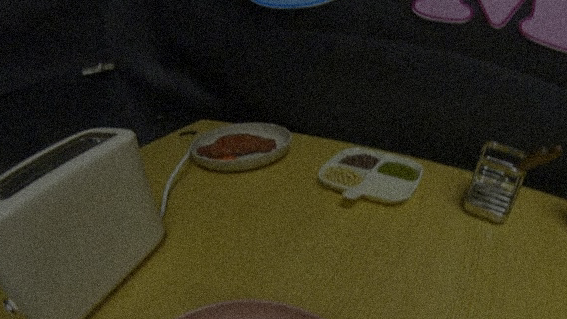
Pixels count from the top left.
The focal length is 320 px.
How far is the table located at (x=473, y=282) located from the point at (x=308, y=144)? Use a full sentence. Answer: As the crow flies, the table located at (x=473, y=282) to the point at (x=308, y=144) is 45.7 centimeters.
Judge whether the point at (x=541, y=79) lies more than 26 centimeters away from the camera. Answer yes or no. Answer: Yes.
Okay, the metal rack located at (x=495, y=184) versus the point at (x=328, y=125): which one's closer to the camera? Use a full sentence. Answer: Of the point at (x=328, y=125) and the metal rack located at (x=495, y=184), the one nearer the lens is the metal rack located at (x=495, y=184).
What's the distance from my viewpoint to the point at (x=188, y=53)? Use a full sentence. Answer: Measured from the camera, the point at (x=188, y=53) is 84.7 centimeters away.
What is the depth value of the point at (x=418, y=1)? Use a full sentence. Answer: In camera coordinates, the point at (x=418, y=1) has a depth of 51.4 centimeters.
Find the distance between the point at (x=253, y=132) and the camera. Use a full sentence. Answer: The depth of the point at (x=253, y=132) is 70.7 centimeters.
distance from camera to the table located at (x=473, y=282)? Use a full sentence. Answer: In camera coordinates, the table located at (x=473, y=282) has a depth of 27.8 centimeters.
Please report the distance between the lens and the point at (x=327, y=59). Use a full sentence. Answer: The distance between the lens and the point at (x=327, y=59) is 66.2 centimeters.
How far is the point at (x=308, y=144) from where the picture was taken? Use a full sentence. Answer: The estimated depth of the point at (x=308, y=144) from the camera is 66.9 centimeters.
